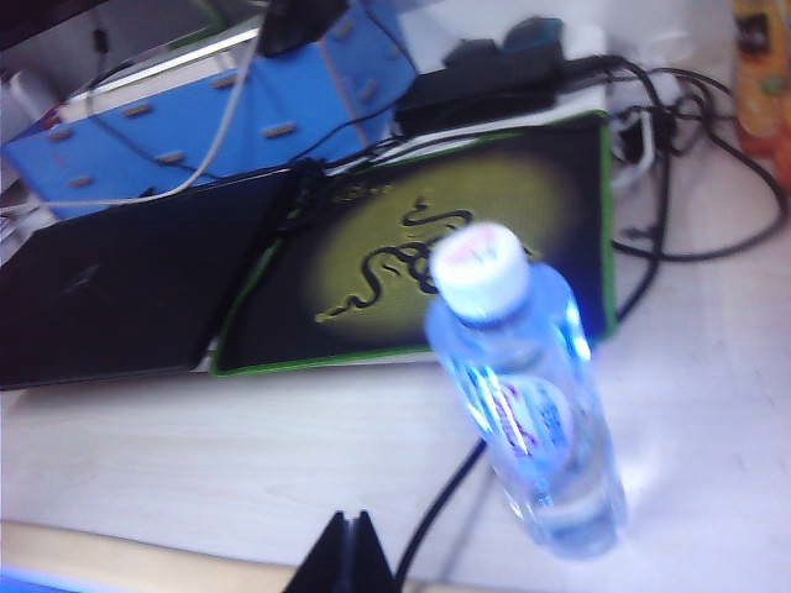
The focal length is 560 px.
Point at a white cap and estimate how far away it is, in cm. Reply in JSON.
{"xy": [478, 264], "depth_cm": 18.8}
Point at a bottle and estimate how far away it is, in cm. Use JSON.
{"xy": [503, 330], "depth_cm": 19.9}
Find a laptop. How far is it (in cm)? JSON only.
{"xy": [119, 290], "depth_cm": 48.2}
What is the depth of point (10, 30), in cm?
70.0
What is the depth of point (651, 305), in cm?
38.3
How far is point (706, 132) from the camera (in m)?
0.495
